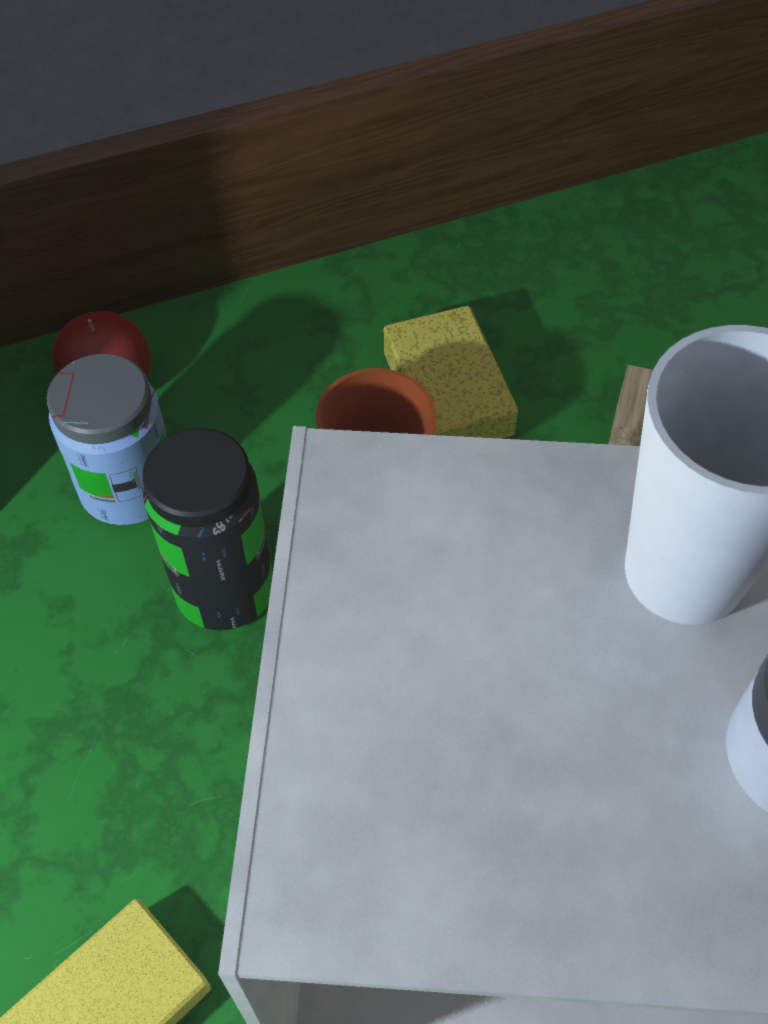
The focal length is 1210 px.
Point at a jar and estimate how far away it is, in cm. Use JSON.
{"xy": [106, 433], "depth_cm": 75.6}
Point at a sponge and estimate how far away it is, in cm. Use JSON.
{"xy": [454, 373], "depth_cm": 87.0}
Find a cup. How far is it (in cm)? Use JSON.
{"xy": [691, 507], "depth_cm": 41.5}
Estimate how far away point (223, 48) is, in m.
2.282
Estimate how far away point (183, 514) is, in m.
0.683
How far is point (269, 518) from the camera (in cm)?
85.0
